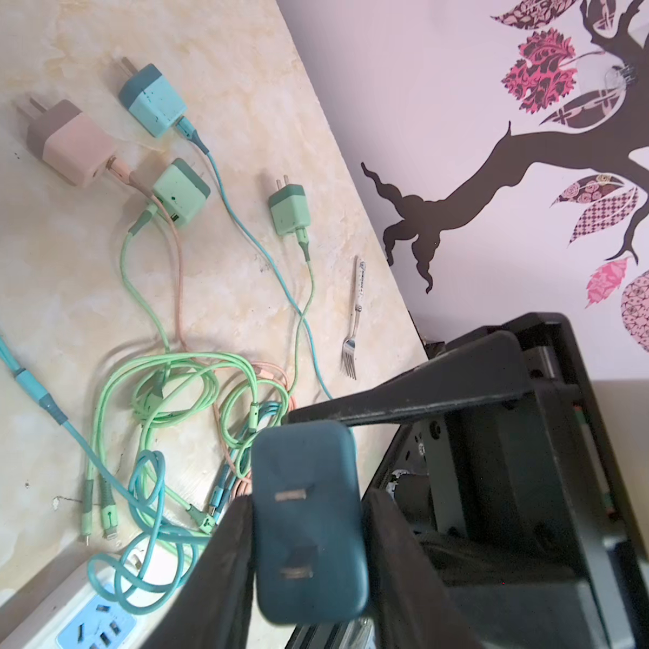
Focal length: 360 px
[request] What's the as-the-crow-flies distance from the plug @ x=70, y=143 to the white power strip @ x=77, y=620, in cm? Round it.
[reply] That's roughly 29 centimetres.
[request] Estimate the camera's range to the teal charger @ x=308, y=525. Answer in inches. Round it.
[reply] 3 inches, roughly.
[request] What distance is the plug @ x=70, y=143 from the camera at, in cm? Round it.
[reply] Somewhere near 26 centimetres.
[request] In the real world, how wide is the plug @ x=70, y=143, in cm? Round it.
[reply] I'd put it at 5 centimetres.
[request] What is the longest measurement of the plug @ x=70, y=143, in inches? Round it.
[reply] close to 3 inches
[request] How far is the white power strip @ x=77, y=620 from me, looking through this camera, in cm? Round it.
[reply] The white power strip @ x=77, y=620 sits about 21 centimetres away.
